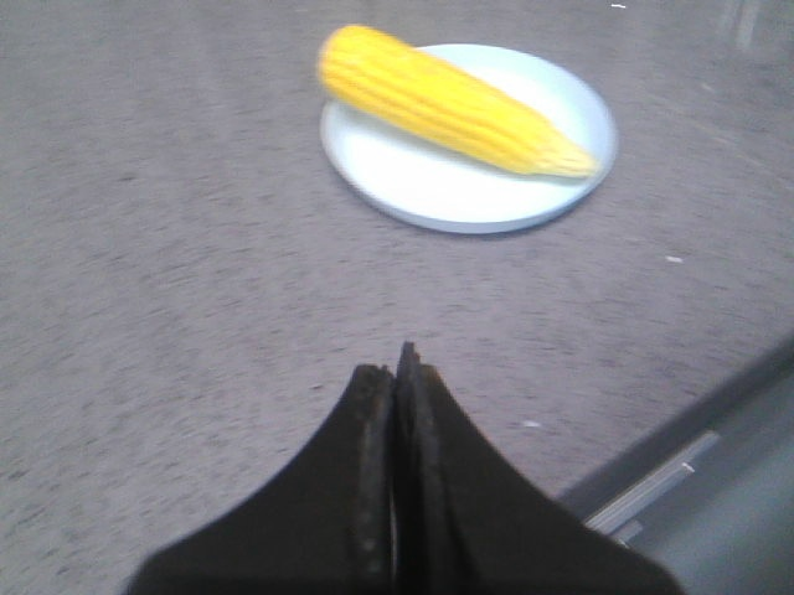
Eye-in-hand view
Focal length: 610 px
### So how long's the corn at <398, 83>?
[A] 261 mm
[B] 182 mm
[B]

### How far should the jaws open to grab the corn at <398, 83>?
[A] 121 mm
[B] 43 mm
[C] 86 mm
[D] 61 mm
[B]

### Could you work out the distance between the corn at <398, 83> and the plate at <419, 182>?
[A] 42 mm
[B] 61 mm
[B]

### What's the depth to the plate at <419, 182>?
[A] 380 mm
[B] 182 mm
[A]

